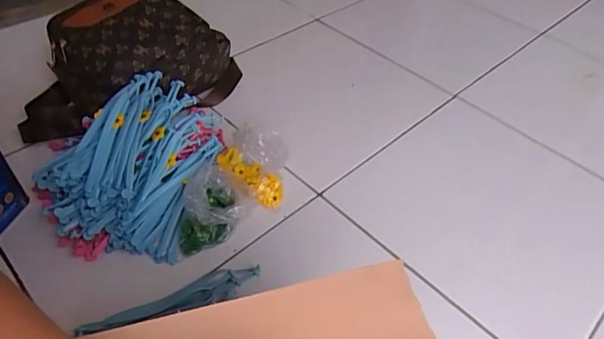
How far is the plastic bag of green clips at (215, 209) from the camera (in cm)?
64.3
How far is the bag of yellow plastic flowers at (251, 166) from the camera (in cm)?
68.3
